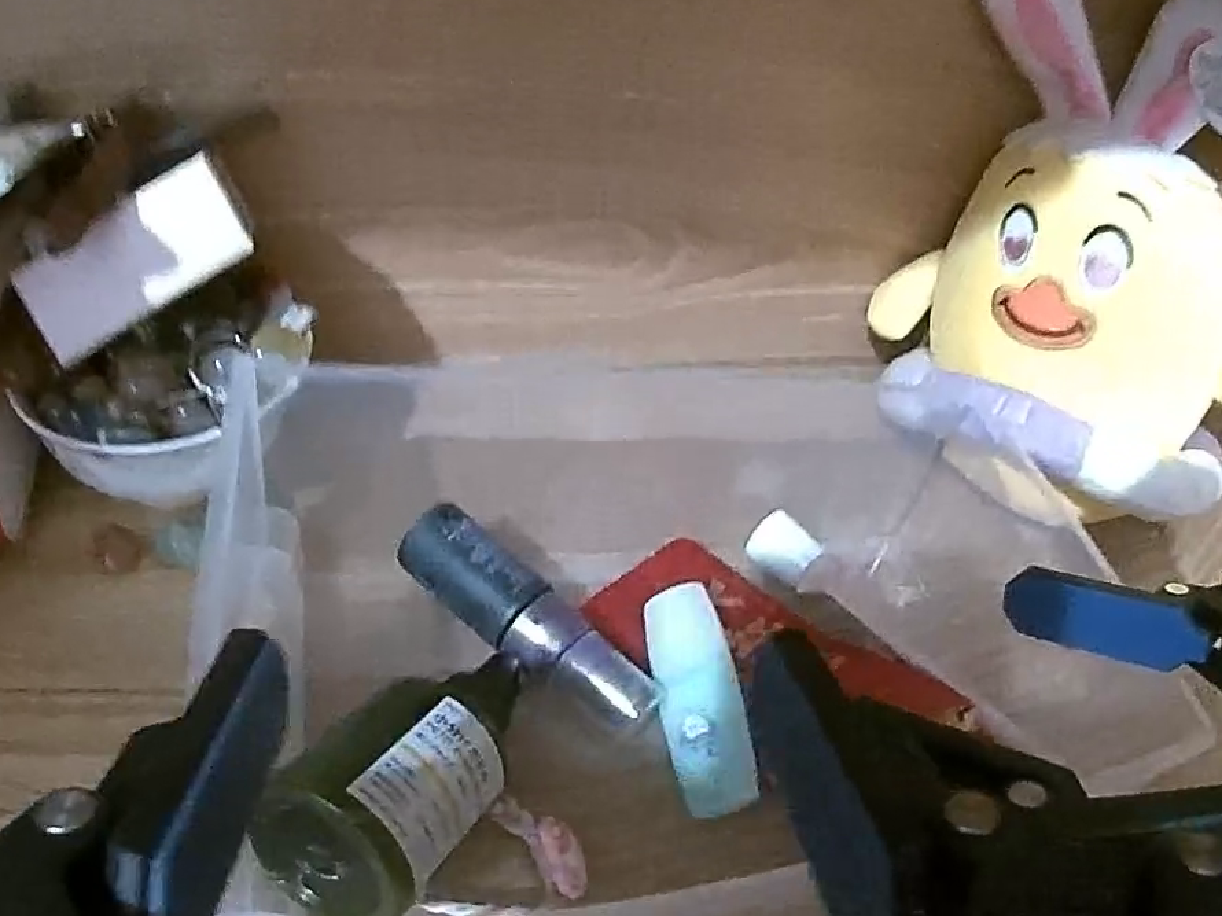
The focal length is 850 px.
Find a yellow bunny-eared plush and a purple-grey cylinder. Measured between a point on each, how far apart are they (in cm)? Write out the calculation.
Yellow bunny-eared plush: at (1086, 338), depth ≈ 27.7 cm
Purple-grey cylinder: at (523, 613), depth ≈ 23.8 cm
Difference in the image plane ≈ 23.9 cm
Depth difference = 27.7 − 23.8 = 3.9 cm
Straight-line distance = √(difference in the image plane² + depth difference²) = √(23.9² + 3.9²) = 24.2 cm
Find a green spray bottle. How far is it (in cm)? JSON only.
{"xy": [386, 798], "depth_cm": 15.8}
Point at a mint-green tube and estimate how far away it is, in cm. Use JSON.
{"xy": [702, 702], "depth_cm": 22.7}
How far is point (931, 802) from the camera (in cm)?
7.4
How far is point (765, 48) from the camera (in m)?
0.309
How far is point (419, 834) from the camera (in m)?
0.156
